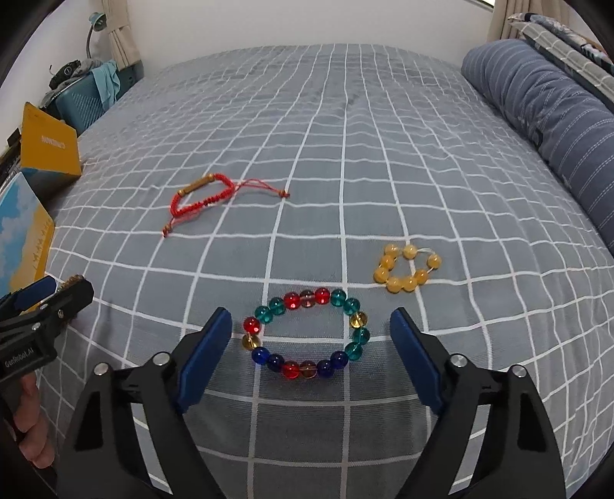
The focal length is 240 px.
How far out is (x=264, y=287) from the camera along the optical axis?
5.71 inches

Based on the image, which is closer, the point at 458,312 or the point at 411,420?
the point at 411,420

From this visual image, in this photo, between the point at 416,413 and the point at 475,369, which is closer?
the point at 475,369

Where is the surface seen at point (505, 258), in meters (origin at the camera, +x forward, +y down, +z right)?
(0.155, 0.008, 0.168)

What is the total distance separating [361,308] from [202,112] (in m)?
0.476

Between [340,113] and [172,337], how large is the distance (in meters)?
0.381

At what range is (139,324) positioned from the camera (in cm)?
12.6

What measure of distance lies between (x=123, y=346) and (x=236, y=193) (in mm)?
163

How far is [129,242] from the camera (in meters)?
0.171

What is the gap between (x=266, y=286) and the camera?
0.479 ft

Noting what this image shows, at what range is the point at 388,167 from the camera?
9.17 inches

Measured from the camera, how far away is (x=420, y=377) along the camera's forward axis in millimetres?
73

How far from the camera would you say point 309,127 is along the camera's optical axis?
301 millimetres

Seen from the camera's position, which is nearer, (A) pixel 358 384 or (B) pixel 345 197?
(A) pixel 358 384

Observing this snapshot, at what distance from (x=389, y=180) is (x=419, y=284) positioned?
0.115 metres

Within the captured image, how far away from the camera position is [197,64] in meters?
0.654

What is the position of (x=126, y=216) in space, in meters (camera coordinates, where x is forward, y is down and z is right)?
(0.195, -0.036, -0.202)
